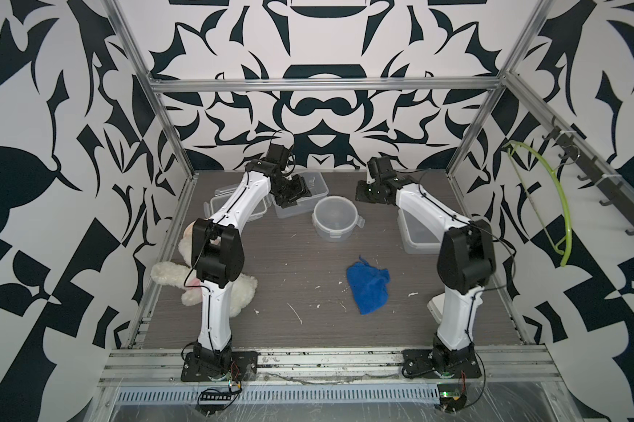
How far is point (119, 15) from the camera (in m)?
0.777
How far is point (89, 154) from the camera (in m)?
0.704
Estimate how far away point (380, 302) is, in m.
0.838
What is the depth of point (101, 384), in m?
0.723
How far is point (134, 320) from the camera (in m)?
0.875
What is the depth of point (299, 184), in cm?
83.6
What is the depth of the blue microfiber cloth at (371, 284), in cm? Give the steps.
Opposite edges: (363, 259), (379, 308)
Physical span ~ 16.3 cm
Span in pixels = sqrt((379 - 363)**2 + (308 - 259)**2) = 52 px
Focal length ~ 280 px
Distance from the camera = focal length * physical span / span in pixels = 280 * 16.3 / 52 = 87.8 cm
